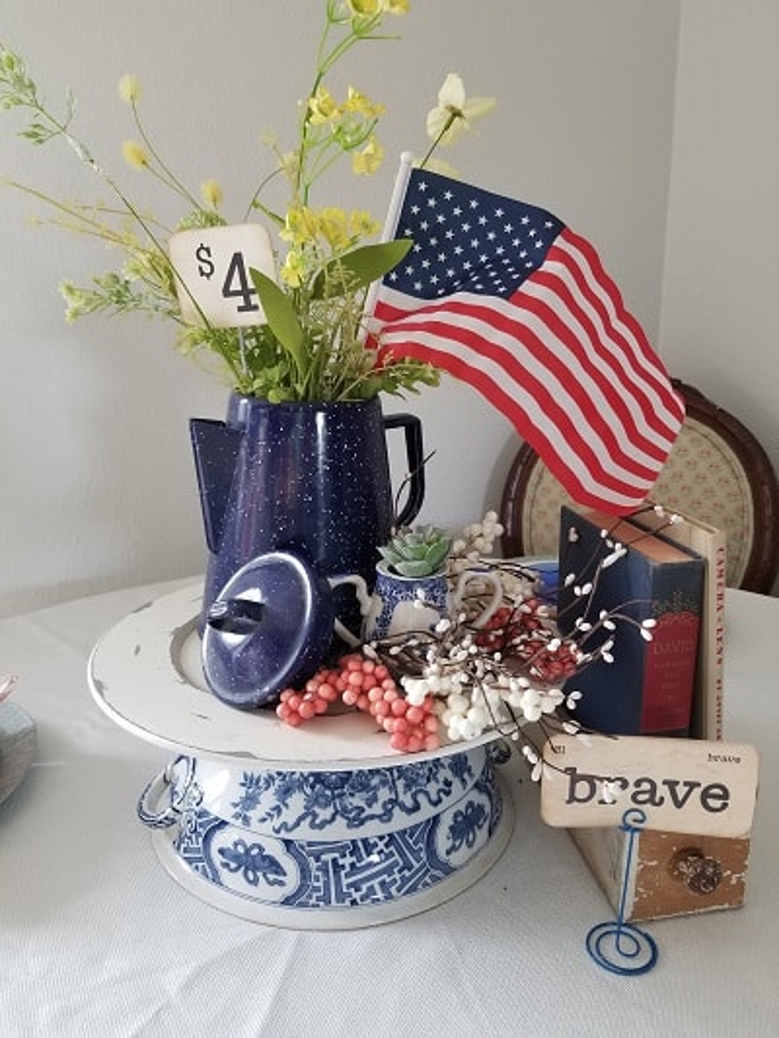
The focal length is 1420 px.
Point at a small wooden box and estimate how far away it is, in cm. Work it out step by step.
Position in the image: (667, 871)
Opposite edges: (585, 859), (744, 879)
Apparent size = sqrt((744 - 585)**2 + (879 - 859)**2) = 160 px
Physical size ~ 12.7 cm
Distance = focal length * physical size / apparent size = 1420 * 12.7 / 160 = 112.7 cm
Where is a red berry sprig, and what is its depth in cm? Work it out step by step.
Position in the image: (365, 698)
Opposite edges: (285, 690), (437, 723)
Apparent size = sqrt((437 - 285)**2 + (723 - 690)**2) = 156 px
Physical size ~ 12.1 cm
Distance = focal length * physical size / apparent size = 1420 * 12.1 / 156 = 110.1 cm
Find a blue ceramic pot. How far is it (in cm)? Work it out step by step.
Position in the image: (300, 487)
Opposite edges: (201, 497), (423, 476)
Apparent size = sqrt((423 - 201)**2 + (497 - 476)**2) = 223 px
Physical size ~ 18.6 cm
Distance = focal length * physical size / apparent size = 1420 * 18.6 / 223 = 118.4 cm
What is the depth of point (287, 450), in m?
1.16
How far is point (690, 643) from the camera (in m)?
1.14
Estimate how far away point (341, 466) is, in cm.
117.3
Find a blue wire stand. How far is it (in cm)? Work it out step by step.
Position in the image: (620, 933)
Opposite edges: (622, 974), (631, 809)
Apparent size = sqrt((631 - 622)**2 + (974 - 809)**2) = 165 px
Physical size ~ 12.8 cm
Distance = focal length * physical size / apparent size = 1420 * 12.8 / 165 = 110.2 cm
